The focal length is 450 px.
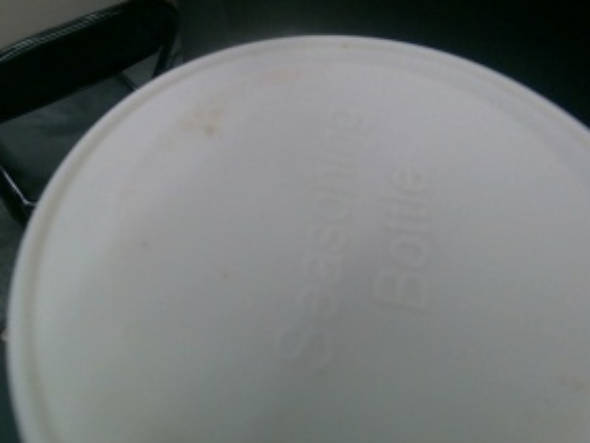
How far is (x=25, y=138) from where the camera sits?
1.018 metres

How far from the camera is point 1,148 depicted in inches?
39.01

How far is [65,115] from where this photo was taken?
3.473 feet

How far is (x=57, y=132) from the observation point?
3.461 ft

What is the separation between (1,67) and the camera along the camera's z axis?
689mm
